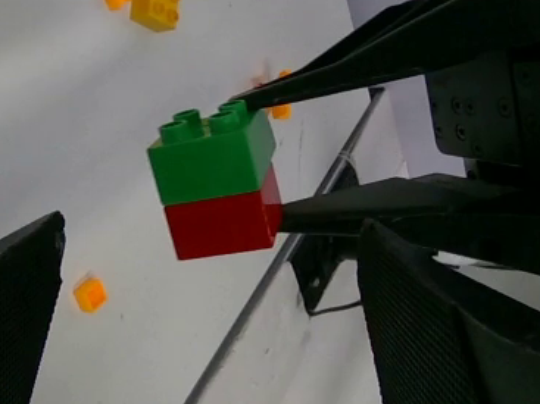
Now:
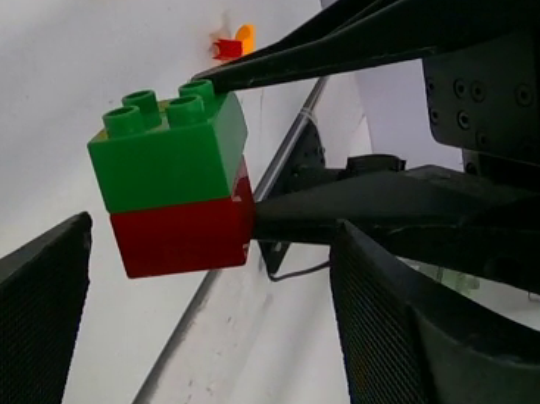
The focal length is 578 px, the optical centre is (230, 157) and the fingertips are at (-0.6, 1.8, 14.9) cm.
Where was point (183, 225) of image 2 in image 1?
[219, 213]
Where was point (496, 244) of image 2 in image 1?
[478, 227]
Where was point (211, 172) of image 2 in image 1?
[243, 171]
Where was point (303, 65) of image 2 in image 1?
[319, 85]
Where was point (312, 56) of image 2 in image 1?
[326, 78]
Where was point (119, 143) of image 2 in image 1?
[171, 148]
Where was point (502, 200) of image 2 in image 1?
[489, 195]
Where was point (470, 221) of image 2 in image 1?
[457, 209]
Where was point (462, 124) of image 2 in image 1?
[460, 135]
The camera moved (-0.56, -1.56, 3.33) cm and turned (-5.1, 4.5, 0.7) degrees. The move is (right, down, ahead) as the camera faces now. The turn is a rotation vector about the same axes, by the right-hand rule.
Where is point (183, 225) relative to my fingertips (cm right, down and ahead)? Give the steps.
In image 1: (219, 213)
Lens distortion: small
Corrected for the turn = (219, 213) rotated by (5.1, -4.5, -0.7) degrees = (174, 162)
Shift in y = 162 - 225 = -63 px
Pixels from centre = 162 - 157 = 5 px
Depth = (focal length * move down - pixels from centre * move ahead) / shift = (578 * (-1.56) - 5 * 3.33) / (-63) = (-901.68 - 16.65) / (-63) = -918.33 / (-63) = 14.6 cm
Right of the camera = (x - centre x) * depth / focal length = (183 - 230) * 14.6 / 578 = -1.2 cm
Down from the camera = (y - centre y) * depth / focal length = (225 - 157) * 14.6 / 578 = 1.7 cm
Offset = (right, down, depth) - fingertips = (-1.2, 1.7, 14.6) - (-0.6, 1.8, 14.9) = (-0.6, -0.1, -0.3) cm
Between the fingers? yes
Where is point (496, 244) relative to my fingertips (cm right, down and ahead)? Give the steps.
In image 1: (478, 227)
Lens distortion: small
Corrected for the turn = (478, 227) rotated by (5.1, -4.5, -0.7) degrees = (425, 171)
Shift in y = 171 - 244 = -73 px
Pixels from centre = 171 - 157 = 14 px
Depth = (focal length * move down - pixels from centre * move ahead) / shift = (578 * (-1.56) - 14 * 3.33) / (-73) = (-901.68 - 46.62) / (-73) = -948.3 / (-73) = 13.0 cm
Right of the camera = (x - centre x) * depth / focal length = (496 - 230) * 13.0 / 578 = 6.0 cm
Down from the camera = (y - centre y) * depth / focal length = (244 - 157) * 13.0 / 578 = 2.0 cm
Offset = (right, down, depth) - fingertips = (6.0, 2.0, 13.0) - (-0.6, 1.8, 14.9) = (6.6, 0.2, -1.9) cm
Between the fingers? no
